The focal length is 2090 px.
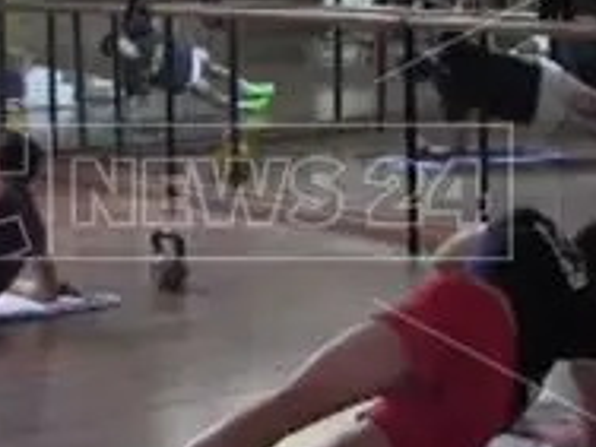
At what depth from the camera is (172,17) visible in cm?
796

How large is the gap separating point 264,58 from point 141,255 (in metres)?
1.93

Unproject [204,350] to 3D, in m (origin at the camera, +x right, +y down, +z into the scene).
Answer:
(-0.25, 0.33, 5.52)

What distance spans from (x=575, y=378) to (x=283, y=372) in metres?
1.17

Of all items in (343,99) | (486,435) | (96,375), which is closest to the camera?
(486,435)

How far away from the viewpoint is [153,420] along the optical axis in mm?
4781

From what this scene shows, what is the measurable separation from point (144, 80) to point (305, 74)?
0.72 m

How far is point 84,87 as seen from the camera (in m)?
9.30

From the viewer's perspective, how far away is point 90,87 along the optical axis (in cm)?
930

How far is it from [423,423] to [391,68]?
4.09 meters

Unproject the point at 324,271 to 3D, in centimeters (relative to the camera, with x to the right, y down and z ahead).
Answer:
(9, 15, 675)

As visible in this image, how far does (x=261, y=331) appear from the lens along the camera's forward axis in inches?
227

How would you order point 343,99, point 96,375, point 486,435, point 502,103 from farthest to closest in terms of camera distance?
point 343,99
point 502,103
point 96,375
point 486,435

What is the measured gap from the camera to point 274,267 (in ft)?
22.3

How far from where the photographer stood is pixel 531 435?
451 cm

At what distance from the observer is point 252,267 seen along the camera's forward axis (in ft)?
22.3

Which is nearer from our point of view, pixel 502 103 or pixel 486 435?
pixel 486 435

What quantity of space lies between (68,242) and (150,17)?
1.09 m

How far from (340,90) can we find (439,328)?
4830 mm

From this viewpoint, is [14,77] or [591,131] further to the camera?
[14,77]

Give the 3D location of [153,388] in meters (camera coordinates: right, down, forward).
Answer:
(-0.35, 0.40, 5.09)

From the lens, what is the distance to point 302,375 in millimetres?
3803

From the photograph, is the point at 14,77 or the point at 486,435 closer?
the point at 486,435
